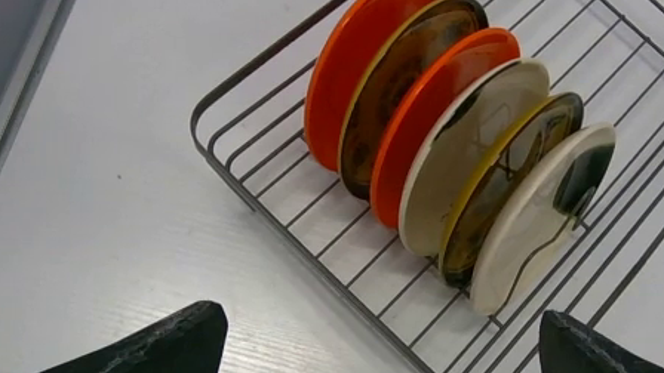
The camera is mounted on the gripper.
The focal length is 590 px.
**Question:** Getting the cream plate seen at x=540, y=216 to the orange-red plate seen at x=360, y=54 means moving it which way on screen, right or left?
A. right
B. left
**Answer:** B

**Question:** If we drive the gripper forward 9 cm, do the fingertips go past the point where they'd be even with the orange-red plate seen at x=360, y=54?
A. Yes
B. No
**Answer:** B

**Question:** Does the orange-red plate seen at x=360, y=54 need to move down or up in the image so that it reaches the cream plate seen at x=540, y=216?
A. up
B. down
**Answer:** B

